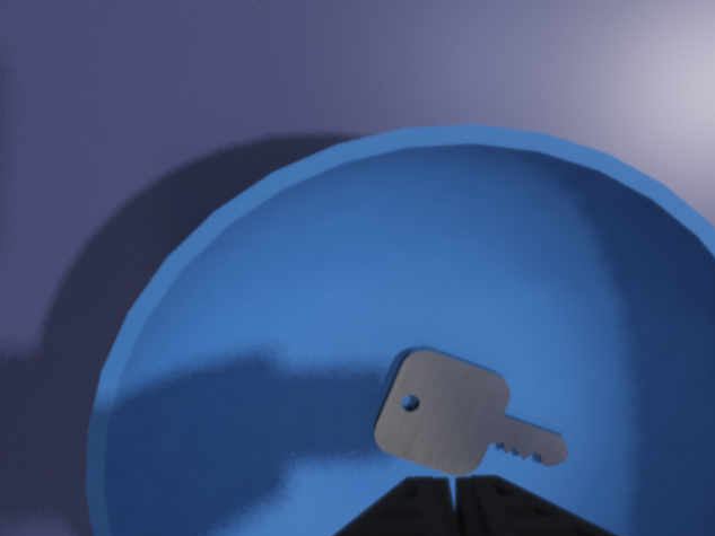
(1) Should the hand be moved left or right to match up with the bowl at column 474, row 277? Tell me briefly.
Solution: Right for the bowl.
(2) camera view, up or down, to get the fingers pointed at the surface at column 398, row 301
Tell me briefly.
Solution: In the picture, up.
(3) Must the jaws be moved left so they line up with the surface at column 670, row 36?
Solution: no
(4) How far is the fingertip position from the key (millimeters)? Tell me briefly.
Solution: Close to 51mm.
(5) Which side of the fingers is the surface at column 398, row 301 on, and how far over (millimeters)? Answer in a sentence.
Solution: My estimate is 6mm to the left.
